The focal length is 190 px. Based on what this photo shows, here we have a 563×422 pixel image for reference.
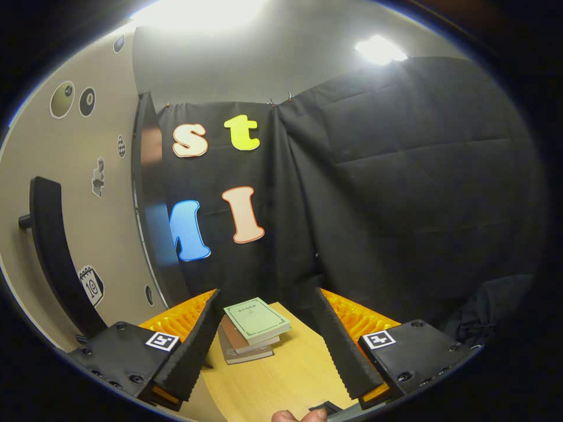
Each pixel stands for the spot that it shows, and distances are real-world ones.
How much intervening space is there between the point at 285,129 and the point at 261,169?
0.307 metres

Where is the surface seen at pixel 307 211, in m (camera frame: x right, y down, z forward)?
(0.128, 0.001, 0.930)

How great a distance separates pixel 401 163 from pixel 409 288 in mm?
534

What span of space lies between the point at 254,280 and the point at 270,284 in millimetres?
94

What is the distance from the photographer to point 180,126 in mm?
801

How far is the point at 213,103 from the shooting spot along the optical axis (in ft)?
2.910

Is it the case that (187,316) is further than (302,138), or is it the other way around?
(302,138)

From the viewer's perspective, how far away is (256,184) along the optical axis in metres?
0.942

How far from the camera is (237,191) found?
904mm

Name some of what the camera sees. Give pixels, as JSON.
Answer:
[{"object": "cabinet door", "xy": [84, 234]}]

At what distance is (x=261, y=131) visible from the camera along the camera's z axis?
0.984 m

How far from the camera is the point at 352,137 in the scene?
0.671 meters

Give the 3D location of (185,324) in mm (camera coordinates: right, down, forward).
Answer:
(-52, 72, 76)

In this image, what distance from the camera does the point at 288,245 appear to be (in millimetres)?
934

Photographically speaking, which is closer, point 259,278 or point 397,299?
point 397,299

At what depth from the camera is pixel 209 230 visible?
2.744ft

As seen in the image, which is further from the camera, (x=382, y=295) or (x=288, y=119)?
(x=288, y=119)

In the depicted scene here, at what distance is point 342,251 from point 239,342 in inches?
26.80
